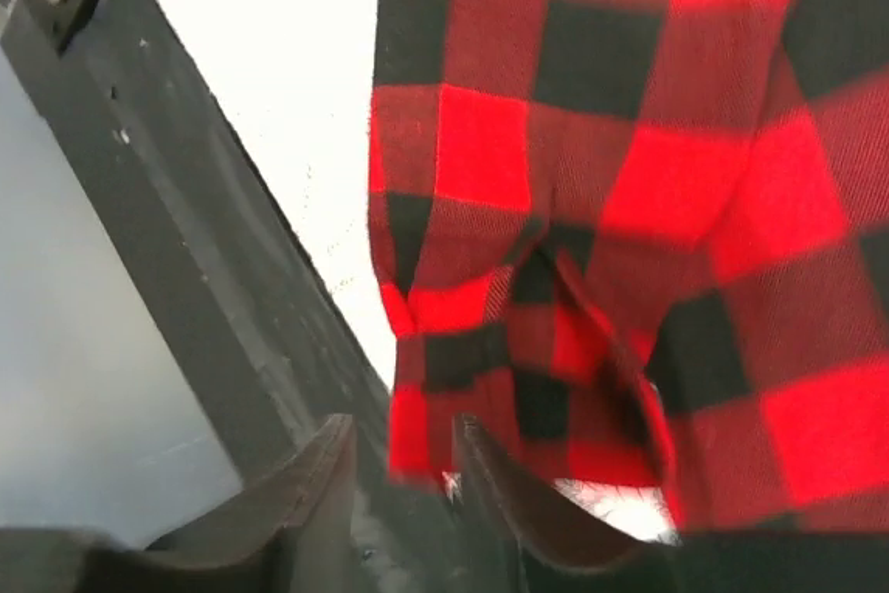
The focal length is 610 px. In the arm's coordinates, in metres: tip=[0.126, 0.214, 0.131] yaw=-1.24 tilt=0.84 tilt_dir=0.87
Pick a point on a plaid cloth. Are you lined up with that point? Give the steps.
Plaid cloth: at (636, 169)
Spot straight below the gripper: (523, 365)
Error right in the image ≈ 0.034 m
Error up in the image ≈ 0.068 m
Image right, in the arm's axes = (cos(yaw), sin(yaw)) = (cos(-1.24), sin(-1.24)) = (0.325, -0.946)
Image up, in the arm's axes = (-sin(yaw), cos(yaw)) = (0.946, 0.325)
Move = error right * image right + error up * image up = 0.034 * (0.325, -0.946) + 0.068 * (0.946, 0.325) = (0.075, -0.010) m
Target = tip + move = (0.126, 0.214) + (0.075, -0.010) = (0.201, 0.204) m
Distance to move = sqrt(0.075^2 + (-0.010)^2) = 0.076 m
Lined up (within 0.02 m)? 0.076 >= 0.02, so no
